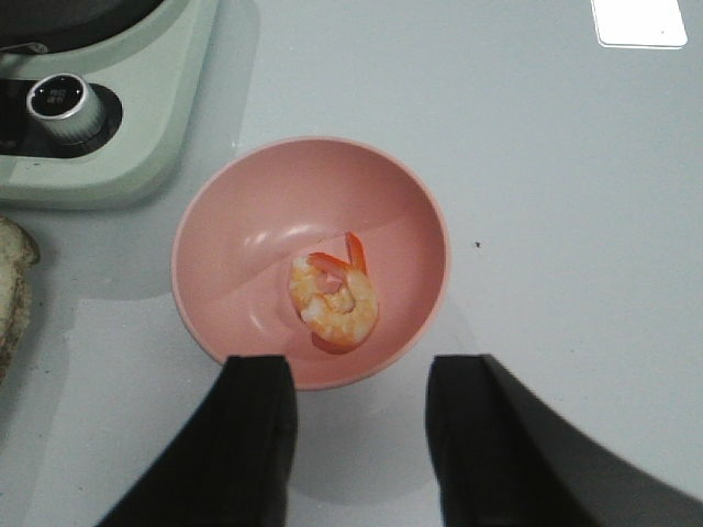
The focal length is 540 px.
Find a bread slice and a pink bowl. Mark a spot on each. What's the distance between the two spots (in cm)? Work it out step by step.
Bread slice: at (18, 246), depth ≈ 29.4 cm
Pink bowl: at (287, 200), depth ≈ 31.4 cm
Gap across the image ≈ 14.5 cm
Depth gap = 31.4 - 29.4 = 2.0 cm
Distance = sqrt(gap across the image^2 + depth gap^2) = sqrt(14.5^2 + 2.0^2) = 14.6 cm
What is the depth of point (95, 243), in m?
0.336
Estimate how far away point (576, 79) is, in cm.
38.3
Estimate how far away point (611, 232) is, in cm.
33.0
